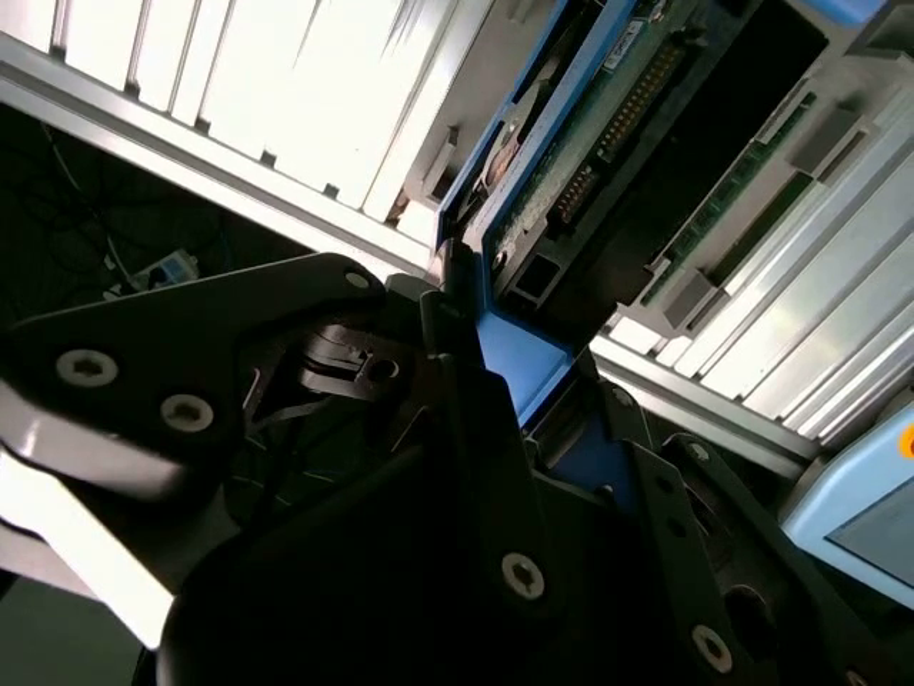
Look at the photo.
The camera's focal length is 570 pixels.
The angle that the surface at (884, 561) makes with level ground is 1 degree.
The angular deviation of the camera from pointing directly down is 31 degrees.
